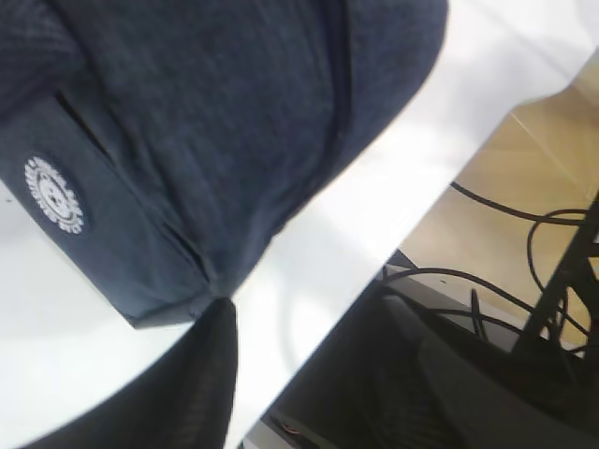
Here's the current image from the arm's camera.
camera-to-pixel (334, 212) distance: 0.308 meters.
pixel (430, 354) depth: 0.088 meters.
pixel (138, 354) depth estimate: 0.265 meters.
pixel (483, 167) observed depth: 1.099 meters.
